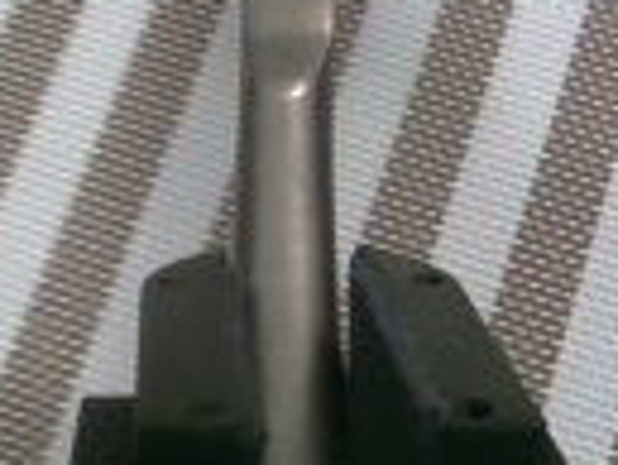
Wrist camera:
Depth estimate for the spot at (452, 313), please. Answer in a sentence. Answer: The spot at (452, 313) lies at roughly 9.1 centimetres from the camera.
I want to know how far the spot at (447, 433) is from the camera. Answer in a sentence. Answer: The distance between the lens and the spot at (447, 433) is 7.5 centimetres.
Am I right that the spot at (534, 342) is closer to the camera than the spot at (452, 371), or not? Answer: Nope
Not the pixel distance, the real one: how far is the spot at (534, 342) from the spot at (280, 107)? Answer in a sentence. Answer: Going straight from the spot at (534, 342) to the spot at (280, 107) covers 5.6 centimetres.
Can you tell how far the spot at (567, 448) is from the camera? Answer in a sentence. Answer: The distance from the camera to the spot at (567, 448) is 16.0 centimetres.
